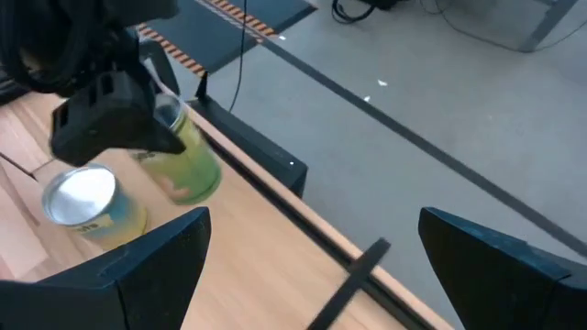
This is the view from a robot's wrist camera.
(1) If the gripper moves left in the camera's view, relative to the lid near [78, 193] is it heading away from it or toward it?
[A] toward it
[B] away from it
Solution: A
(2) If this photo were mirrored horizontally, on which side of the lid would the gripper appear, left or right?
[A] right
[B] left
Solution: B
